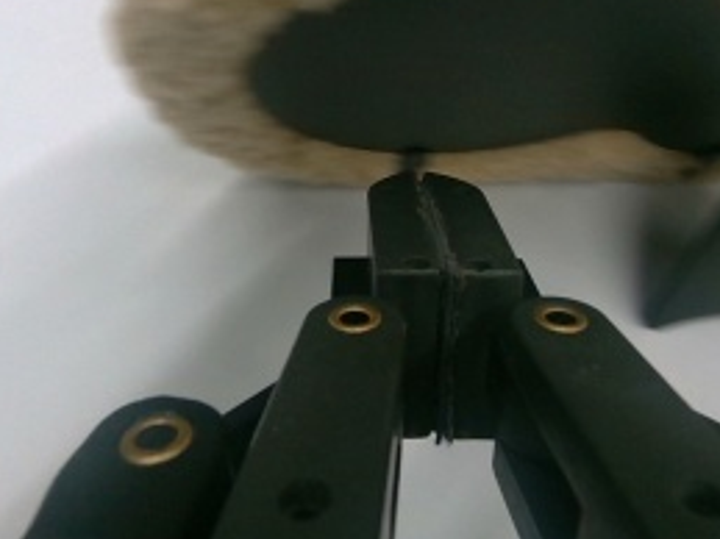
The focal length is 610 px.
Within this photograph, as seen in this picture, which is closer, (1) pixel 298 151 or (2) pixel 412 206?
(2) pixel 412 206

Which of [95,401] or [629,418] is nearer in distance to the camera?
[629,418]

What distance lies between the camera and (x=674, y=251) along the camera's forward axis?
0.587 feet

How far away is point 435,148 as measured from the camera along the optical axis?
0.158 metres

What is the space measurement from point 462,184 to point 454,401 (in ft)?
0.135

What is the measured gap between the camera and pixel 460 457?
0.147 meters

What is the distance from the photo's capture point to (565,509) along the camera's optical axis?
0.072 metres

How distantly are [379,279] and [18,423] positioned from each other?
3.99 inches

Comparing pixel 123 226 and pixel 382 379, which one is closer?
pixel 382 379

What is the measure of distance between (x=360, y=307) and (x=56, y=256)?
108mm

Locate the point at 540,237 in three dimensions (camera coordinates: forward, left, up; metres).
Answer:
(0.176, -0.053, 0.009)

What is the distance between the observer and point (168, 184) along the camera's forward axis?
169 millimetres

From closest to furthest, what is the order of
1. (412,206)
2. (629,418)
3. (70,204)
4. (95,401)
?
(629,418), (412,206), (95,401), (70,204)

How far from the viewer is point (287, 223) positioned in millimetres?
168

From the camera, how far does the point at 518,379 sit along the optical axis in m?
0.074

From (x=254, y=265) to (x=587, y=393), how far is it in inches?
4.41

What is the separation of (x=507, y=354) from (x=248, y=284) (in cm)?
9.5

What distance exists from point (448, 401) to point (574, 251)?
10.0cm

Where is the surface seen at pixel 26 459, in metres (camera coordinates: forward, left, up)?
(0.136, 0.074, -0.042)

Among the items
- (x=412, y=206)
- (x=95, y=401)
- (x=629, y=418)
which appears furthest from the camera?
(x=95, y=401)

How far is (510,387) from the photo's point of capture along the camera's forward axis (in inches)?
3.26

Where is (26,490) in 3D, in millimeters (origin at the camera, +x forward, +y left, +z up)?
(134, 72, -48)

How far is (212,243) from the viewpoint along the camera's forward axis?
0.163 meters
